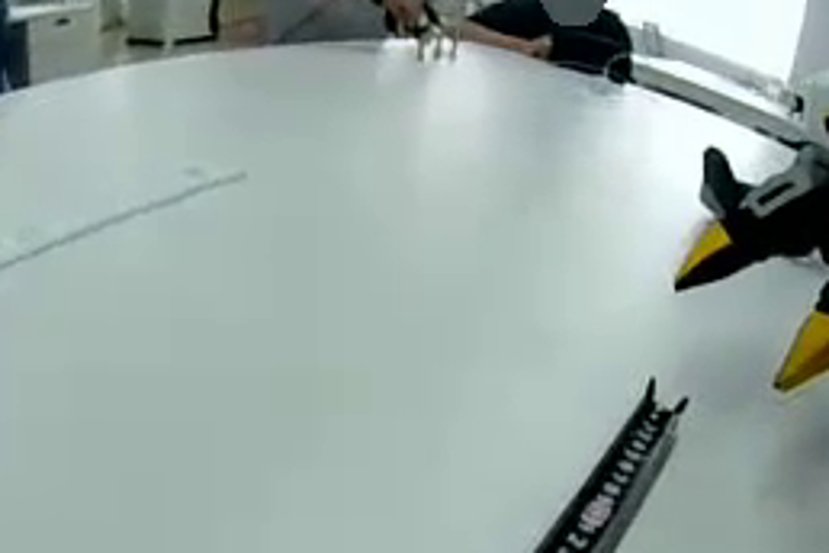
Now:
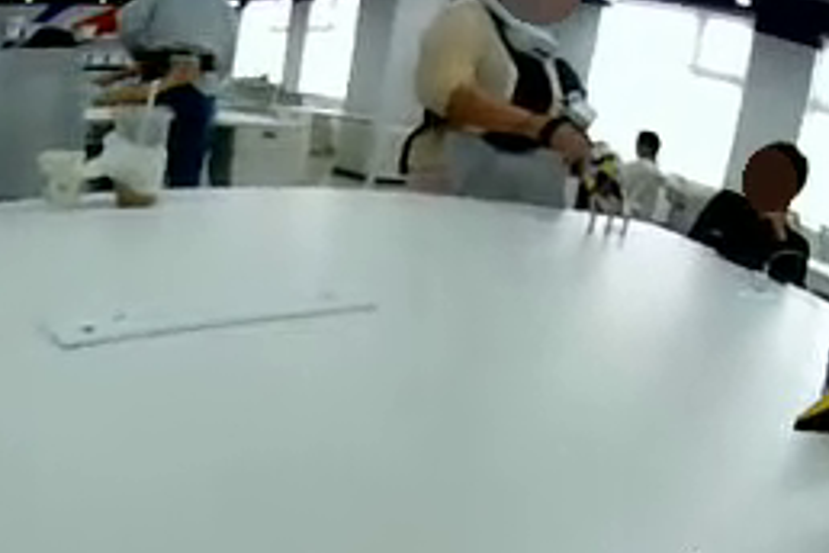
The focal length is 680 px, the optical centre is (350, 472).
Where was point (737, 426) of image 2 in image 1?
[629, 243]
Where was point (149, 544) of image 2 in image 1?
[127, 484]
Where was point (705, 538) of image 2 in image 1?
[643, 358]
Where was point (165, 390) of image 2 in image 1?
[69, 310]
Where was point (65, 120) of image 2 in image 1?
out of view
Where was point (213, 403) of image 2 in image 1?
[125, 311]
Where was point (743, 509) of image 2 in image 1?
[663, 319]
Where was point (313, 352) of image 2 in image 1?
[202, 233]
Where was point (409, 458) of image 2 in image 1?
[343, 324]
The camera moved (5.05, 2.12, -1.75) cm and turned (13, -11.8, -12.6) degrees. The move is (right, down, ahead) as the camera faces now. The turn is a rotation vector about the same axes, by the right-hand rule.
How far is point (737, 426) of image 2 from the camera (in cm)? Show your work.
In image 1: (629, 243)
Lens distortion: too large to triangulate
Depth ≈ 55.0 cm
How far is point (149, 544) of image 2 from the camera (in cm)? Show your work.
In image 1: (127, 484)
Lens distortion: too large to triangulate
Depth ≈ 30.5 cm
